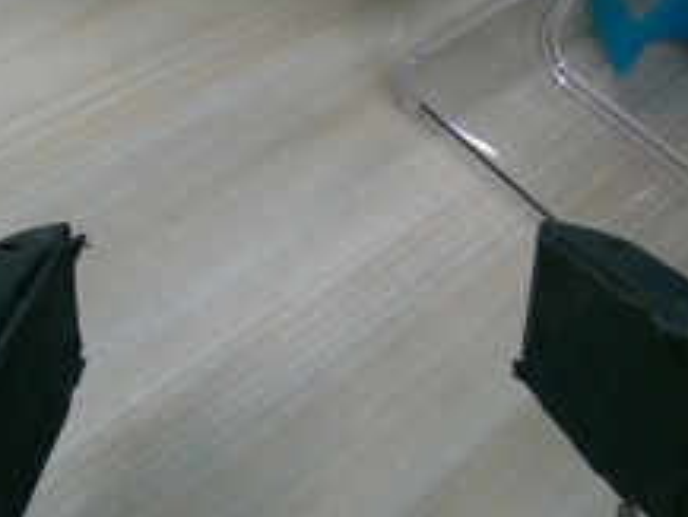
depth reading for the point at [103, 404] = 0.128m
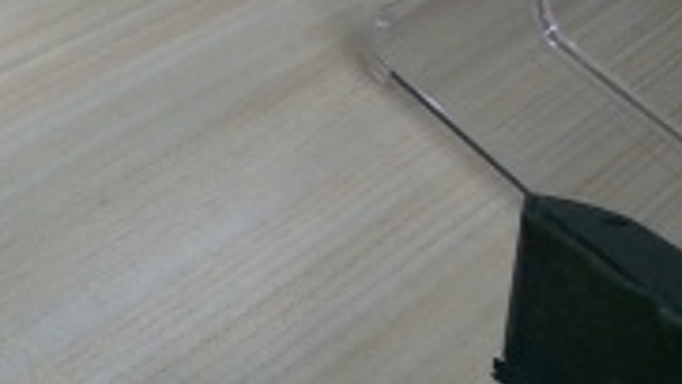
depth reading for the point at [50, 261] = 0.143m
